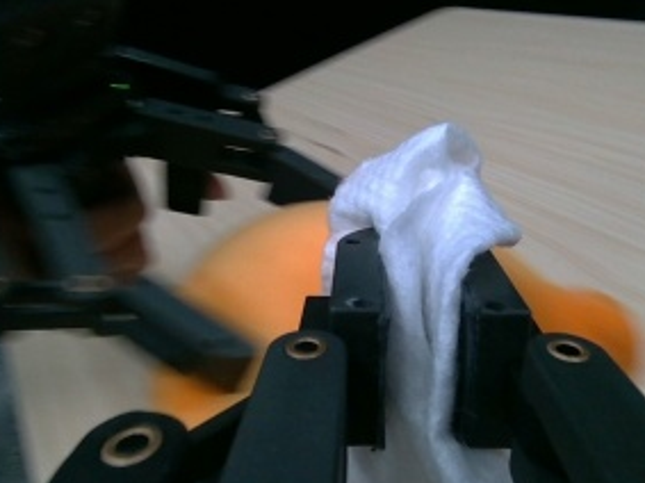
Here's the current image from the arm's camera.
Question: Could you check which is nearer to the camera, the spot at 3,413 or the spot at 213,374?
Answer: The spot at 213,374

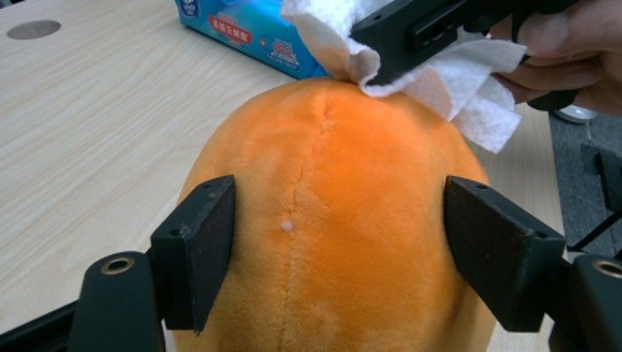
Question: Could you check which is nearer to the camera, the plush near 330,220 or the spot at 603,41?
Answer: The plush near 330,220

